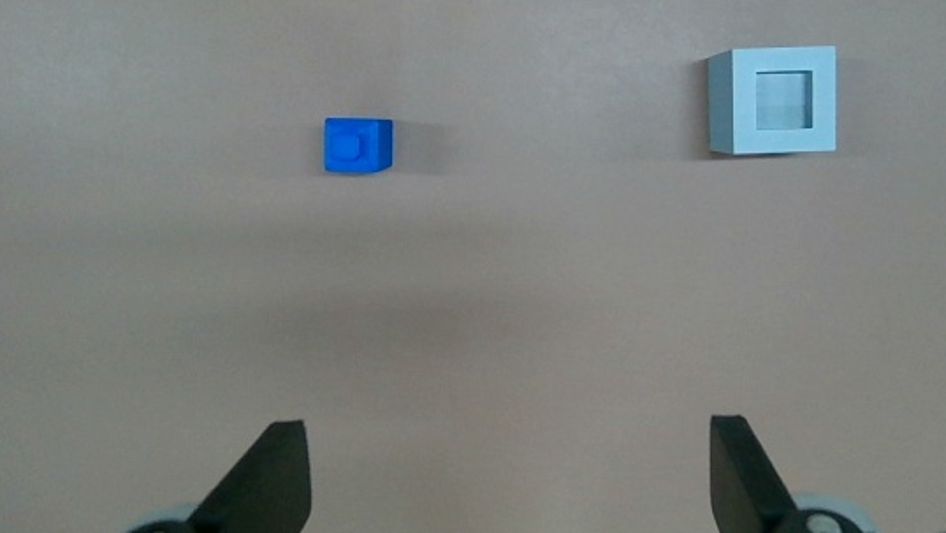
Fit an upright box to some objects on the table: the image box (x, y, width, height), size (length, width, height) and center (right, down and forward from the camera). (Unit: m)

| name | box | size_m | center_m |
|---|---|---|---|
| small blue block | [324, 118, 70, 56] | [0.051, 0.046, 0.070] | [-0.100, -0.110, 0.620] |
| light blue square block | [709, 46, 128, 109] | [0.096, 0.088, 0.085] | [0.262, -0.147, 0.575] |

